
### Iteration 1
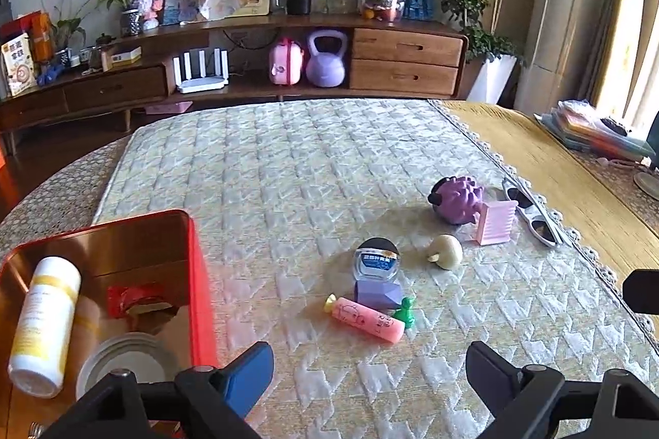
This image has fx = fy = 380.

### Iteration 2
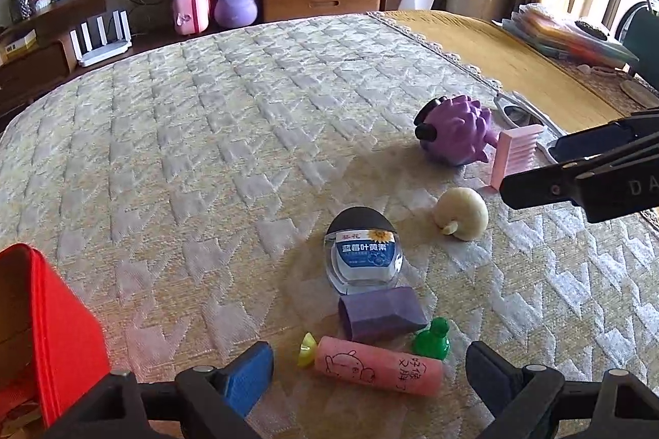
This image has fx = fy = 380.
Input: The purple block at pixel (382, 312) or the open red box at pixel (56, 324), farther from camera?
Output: purple block
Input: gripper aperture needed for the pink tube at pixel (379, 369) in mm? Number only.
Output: 17
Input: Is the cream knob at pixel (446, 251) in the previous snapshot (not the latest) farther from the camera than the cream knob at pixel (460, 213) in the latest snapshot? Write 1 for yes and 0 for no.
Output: 1
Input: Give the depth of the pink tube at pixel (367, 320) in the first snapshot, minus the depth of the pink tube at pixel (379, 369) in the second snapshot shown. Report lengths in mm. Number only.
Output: 121
